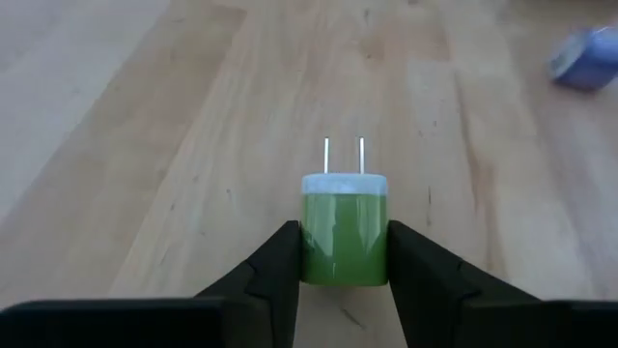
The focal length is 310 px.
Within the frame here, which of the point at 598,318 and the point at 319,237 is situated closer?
the point at 598,318

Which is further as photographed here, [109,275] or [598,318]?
[109,275]

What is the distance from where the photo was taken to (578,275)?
0.118 meters

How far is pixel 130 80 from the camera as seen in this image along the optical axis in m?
0.136

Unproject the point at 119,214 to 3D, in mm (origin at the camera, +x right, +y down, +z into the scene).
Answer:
(-65, 12, 106)

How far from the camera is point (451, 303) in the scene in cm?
6.2

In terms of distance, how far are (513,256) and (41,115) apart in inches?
7.56

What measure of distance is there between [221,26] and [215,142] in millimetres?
73

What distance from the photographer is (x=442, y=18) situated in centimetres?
18.8

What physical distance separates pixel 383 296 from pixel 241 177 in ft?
0.219

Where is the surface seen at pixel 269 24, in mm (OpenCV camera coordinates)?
(-22, -81, 166)

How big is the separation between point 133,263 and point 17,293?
0.032 m

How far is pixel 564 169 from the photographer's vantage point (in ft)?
0.468

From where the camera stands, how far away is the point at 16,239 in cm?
9.8

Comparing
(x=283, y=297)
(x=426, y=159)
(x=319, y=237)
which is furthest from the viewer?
(x=426, y=159)

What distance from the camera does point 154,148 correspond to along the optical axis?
121 mm

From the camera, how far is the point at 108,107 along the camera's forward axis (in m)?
0.128

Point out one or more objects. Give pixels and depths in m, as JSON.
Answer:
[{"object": "green plug", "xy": [345, 227], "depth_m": 0.090}]
